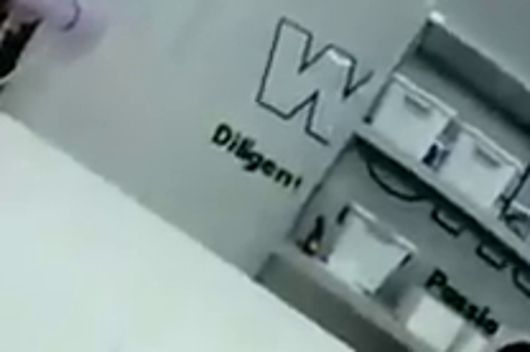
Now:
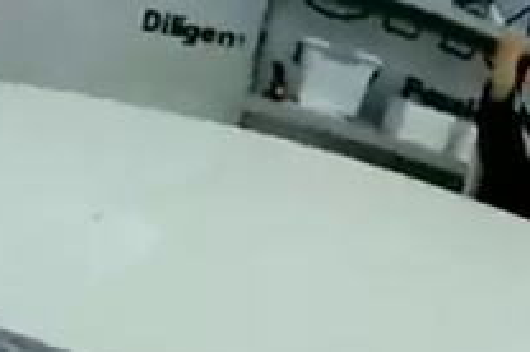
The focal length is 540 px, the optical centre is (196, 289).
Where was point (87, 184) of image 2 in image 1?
[118, 318]
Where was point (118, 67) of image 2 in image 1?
[177, 166]
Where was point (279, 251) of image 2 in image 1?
out of view
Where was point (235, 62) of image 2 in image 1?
[284, 203]
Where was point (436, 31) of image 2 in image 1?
[477, 236]
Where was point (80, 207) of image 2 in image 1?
[106, 342]
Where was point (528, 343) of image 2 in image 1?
out of view
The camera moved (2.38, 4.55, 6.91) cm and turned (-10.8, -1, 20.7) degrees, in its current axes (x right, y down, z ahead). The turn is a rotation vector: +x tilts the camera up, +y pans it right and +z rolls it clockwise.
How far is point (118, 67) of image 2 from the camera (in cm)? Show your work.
Same point in image 1: (177, 166)
Lens distortion: too large to triangulate
Depth by eye ~ 247.5 cm
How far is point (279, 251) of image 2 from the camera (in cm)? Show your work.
Same point in image 1: out of view, so can't triangulate
Depth by eye ~ 40.9 cm
